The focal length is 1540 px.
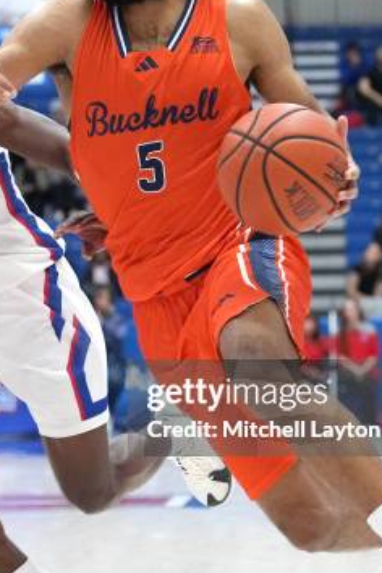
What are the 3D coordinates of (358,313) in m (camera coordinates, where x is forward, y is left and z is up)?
(12.13, -1.32, -0.21)

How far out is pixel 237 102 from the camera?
466 centimetres

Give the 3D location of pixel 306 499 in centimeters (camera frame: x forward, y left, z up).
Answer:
(455, -34, -62)

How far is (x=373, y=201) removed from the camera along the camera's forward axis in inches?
701

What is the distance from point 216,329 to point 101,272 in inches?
388

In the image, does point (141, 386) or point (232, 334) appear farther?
point (141, 386)

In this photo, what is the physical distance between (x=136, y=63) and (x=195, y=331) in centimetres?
82

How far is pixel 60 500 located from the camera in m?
9.22

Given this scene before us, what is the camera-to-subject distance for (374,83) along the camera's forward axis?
1867cm

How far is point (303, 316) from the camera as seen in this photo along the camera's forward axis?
15.0 feet

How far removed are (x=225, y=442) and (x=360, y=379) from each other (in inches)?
267

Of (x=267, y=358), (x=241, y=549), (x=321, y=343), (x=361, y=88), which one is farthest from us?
(x=361, y=88)

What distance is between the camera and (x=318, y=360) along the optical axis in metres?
11.0

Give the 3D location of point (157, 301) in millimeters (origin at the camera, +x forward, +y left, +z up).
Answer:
(4809, 103, -48)

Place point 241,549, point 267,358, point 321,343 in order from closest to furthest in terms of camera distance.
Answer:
point 267,358
point 241,549
point 321,343

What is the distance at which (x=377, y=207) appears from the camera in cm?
1782

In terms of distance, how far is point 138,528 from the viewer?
8.13 meters

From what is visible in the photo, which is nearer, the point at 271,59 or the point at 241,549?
the point at 271,59

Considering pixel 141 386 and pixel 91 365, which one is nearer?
pixel 91 365

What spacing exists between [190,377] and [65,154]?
93 centimetres

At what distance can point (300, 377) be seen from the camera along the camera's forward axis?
14.4 feet

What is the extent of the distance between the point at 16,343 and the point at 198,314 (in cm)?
73

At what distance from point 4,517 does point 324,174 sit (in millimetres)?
4675
